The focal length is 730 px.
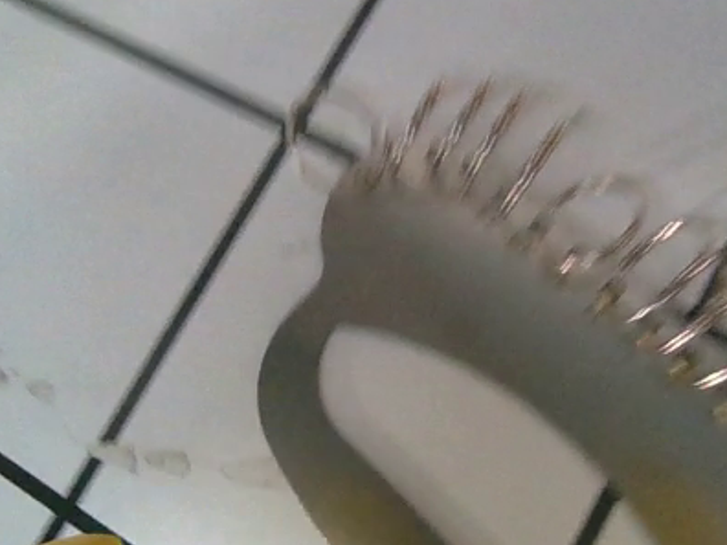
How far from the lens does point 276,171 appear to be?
0.173m

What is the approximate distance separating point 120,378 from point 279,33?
3.58 inches

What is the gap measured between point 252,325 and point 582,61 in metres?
0.096

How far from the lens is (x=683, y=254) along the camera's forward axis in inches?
5.82

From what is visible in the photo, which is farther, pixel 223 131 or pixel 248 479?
pixel 223 131

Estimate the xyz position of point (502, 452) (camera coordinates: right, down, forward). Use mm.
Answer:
(28, 37, 146)

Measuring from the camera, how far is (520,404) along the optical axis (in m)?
0.147

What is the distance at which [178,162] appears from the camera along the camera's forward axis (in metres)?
0.179

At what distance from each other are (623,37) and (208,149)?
100mm

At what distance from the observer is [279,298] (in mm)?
165

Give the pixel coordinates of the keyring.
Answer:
(434, 268)

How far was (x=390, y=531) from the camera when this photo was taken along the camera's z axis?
0.147 meters

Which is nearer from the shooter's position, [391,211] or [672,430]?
[672,430]

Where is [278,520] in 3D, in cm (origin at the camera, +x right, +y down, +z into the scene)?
(-1.8, 5.2, 15.2)

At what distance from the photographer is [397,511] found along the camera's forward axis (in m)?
0.147

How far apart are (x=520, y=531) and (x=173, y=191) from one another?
0.110 metres

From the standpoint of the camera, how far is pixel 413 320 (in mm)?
156
